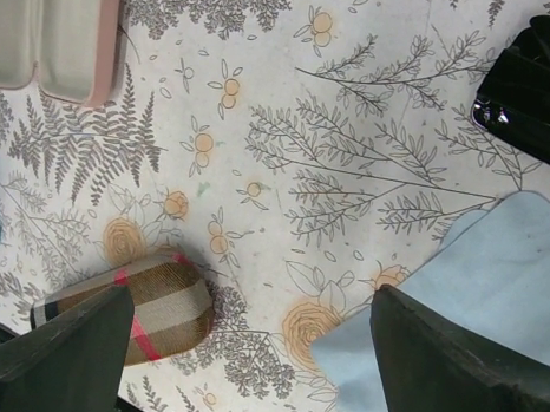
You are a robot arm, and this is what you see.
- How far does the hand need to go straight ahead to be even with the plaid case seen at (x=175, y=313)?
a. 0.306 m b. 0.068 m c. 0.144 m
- b. 0.068 m
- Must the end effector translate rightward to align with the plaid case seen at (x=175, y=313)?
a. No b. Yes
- a. No
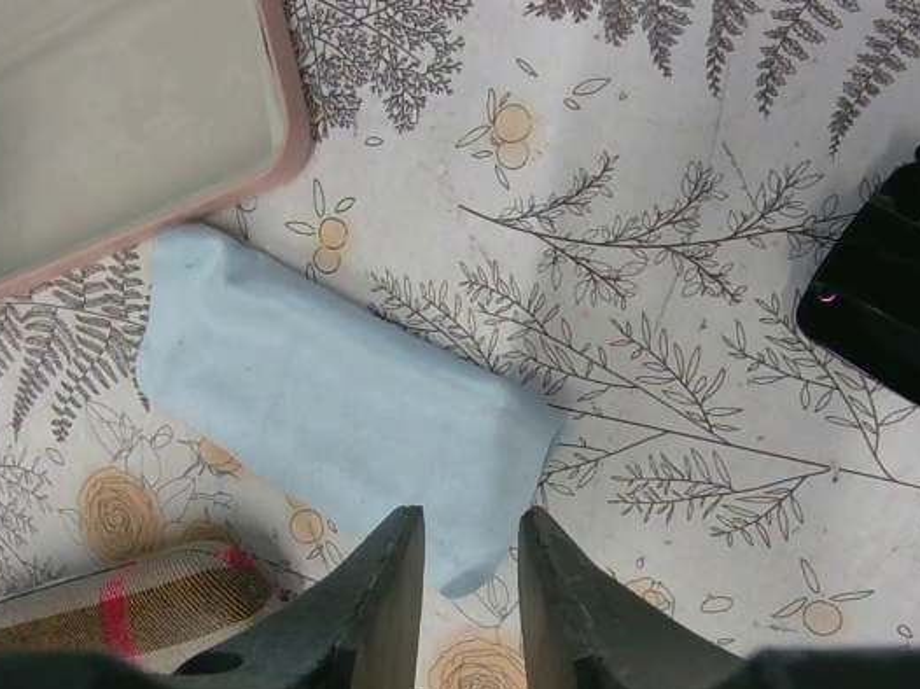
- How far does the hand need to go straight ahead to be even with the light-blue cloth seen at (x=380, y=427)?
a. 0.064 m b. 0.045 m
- a. 0.064 m
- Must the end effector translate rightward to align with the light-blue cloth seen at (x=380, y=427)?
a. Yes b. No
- b. No
